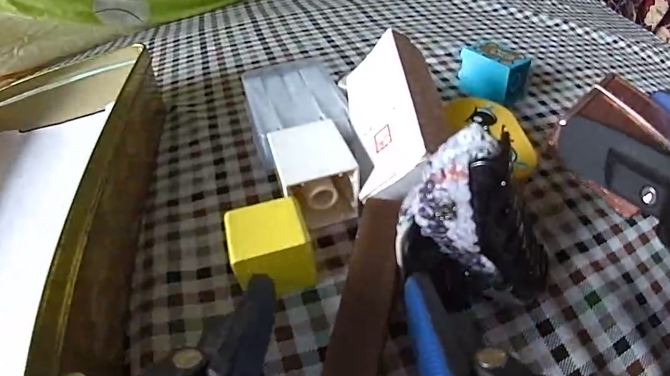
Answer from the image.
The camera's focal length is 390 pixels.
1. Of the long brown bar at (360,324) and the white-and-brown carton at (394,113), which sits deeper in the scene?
The white-and-brown carton
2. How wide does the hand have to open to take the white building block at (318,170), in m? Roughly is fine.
About 0.03 meters
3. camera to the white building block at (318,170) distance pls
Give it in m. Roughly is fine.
About 0.16 meters
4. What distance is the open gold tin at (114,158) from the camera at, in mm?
About 158 millimeters
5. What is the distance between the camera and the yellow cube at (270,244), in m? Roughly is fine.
About 0.13 meters
